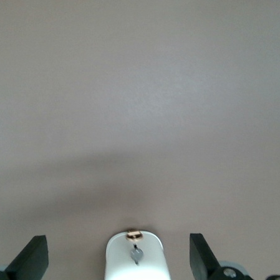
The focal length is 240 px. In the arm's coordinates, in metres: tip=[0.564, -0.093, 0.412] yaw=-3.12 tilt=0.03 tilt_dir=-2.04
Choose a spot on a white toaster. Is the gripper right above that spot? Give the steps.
White toaster: pixel (137, 268)
Where the gripper would land: (126, 159)
Offset right in the picture ~ 0.019 m
Offset up in the picture ~ -0.184 m
Picture right, in the arm's axes = (cos(yaw), sin(yaw)) = (cos(-3.12), sin(-3.12)) = (-1.000, -0.022)
Picture up, in the arm's axes = (-sin(yaw), cos(yaw)) = (0.022, -1.000)
Move = offset right * picture right + offset up * picture up = 0.019 * (-1.000, -0.022) + (-0.184) * (0.022, -1.000) = (-0.023, 0.184) m
New position = tip + move = (0.564, -0.093) + (-0.023, 0.184) = (0.541, 0.091) m
Length of the move = sqrt((-0.023)**2 + 0.184**2) = 0.185 m
Lined up (within 0.02 m)? 0.185 >= 0.02, so no
